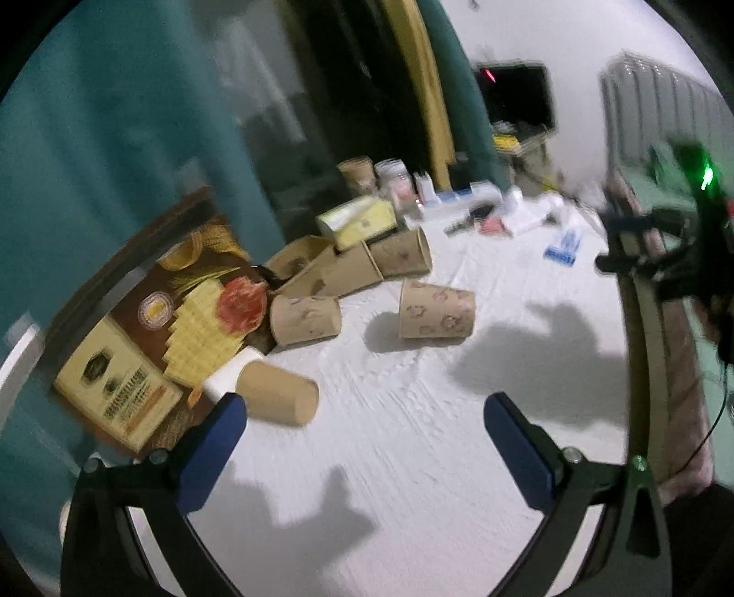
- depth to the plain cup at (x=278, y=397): 29 centimeters
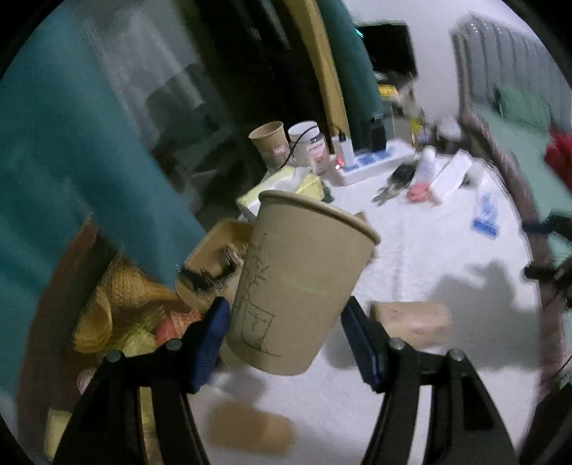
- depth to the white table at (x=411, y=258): 30 centimeters
